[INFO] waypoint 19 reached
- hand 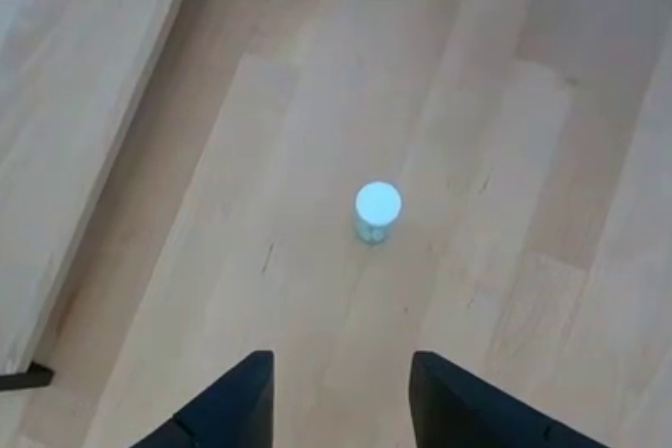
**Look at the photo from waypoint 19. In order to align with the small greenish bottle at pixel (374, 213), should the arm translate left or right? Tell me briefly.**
Right, as far as I can tell.

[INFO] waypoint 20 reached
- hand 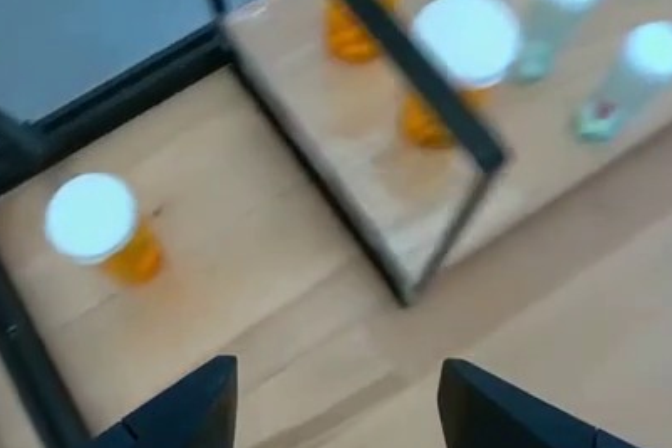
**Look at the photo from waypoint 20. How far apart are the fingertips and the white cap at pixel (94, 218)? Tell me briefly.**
The gap is 0.199 meters.

